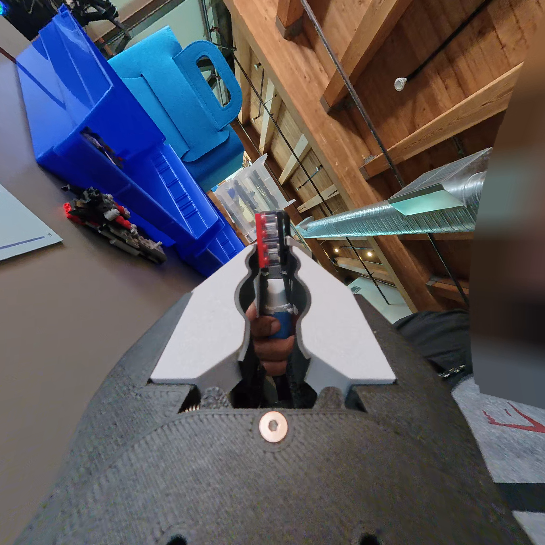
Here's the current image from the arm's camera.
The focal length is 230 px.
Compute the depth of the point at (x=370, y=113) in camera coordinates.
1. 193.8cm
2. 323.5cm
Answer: 2. 323.5cm
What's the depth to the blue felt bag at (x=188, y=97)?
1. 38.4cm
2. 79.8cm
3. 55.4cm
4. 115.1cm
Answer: 3. 55.4cm
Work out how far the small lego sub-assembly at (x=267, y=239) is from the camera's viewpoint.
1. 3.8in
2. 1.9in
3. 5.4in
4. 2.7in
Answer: 3. 5.4in
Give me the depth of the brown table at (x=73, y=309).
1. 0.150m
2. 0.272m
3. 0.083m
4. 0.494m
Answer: 1. 0.150m
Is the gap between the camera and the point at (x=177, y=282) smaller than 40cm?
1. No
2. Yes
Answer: 2. Yes
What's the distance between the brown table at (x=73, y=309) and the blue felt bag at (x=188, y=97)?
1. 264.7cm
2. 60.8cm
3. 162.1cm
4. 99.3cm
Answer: 2. 60.8cm
